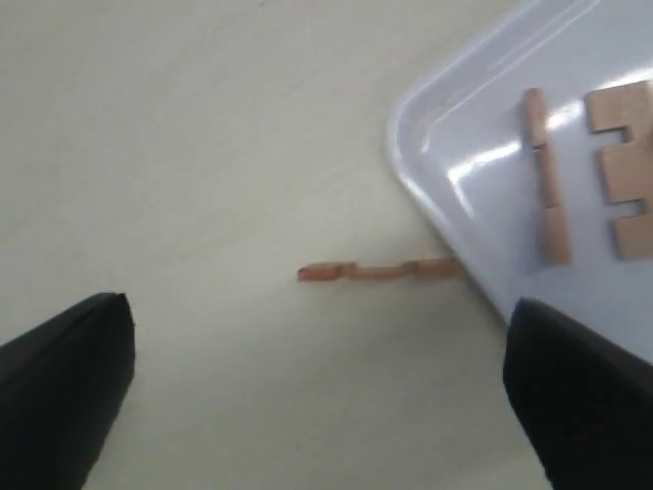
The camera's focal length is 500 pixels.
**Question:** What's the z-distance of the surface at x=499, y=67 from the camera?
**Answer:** About 9.2 inches from the camera.

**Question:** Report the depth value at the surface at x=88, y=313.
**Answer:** Approximately 4.0 inches.

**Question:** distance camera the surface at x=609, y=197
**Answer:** It's about 8.7 inches away.

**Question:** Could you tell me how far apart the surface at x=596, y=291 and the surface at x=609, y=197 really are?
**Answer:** I'd say 1.6 inches.

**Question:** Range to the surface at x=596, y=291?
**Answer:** It's about 8.8 inches away.

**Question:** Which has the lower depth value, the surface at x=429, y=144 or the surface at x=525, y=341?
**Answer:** The nearer one is the surface at x=525, y=341.

